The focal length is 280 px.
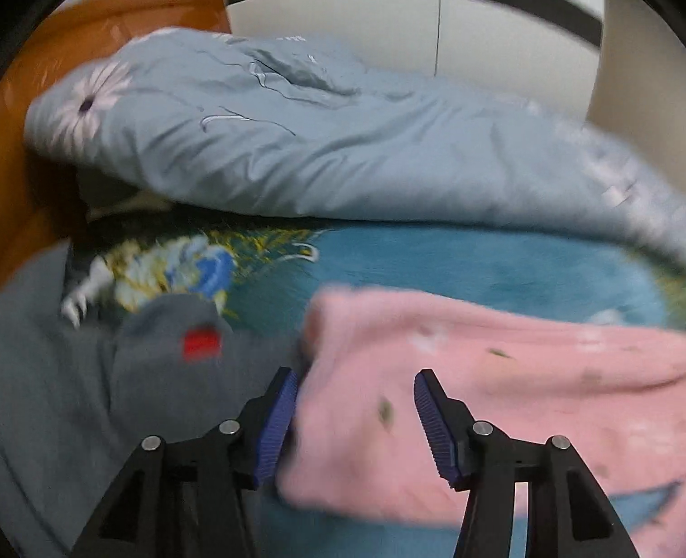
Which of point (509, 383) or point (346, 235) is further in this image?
point (346, 235)

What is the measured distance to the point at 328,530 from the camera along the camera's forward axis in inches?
5.17

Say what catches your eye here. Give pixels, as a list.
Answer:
- orange wooden headboard (18, 130)

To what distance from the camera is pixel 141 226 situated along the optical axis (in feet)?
1.17

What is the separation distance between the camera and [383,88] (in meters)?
0.55

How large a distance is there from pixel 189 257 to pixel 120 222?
222mm

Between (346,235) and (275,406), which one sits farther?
(346,235)

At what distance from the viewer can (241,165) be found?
11.66 inches

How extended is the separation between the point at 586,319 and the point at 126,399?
0.42 metres

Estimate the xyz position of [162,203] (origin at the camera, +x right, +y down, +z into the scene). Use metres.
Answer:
(-0.276, -0.121, 0.351)

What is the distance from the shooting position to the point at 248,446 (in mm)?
68

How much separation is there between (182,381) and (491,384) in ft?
0.64

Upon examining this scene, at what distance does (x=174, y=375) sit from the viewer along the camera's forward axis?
0.368ft

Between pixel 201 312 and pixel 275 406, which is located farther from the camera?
pixel 201 312

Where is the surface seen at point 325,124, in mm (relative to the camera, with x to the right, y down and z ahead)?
(-26, -225, 362)

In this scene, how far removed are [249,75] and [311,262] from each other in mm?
389

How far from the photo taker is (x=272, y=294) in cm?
26.9

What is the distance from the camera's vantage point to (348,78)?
1.971 feet
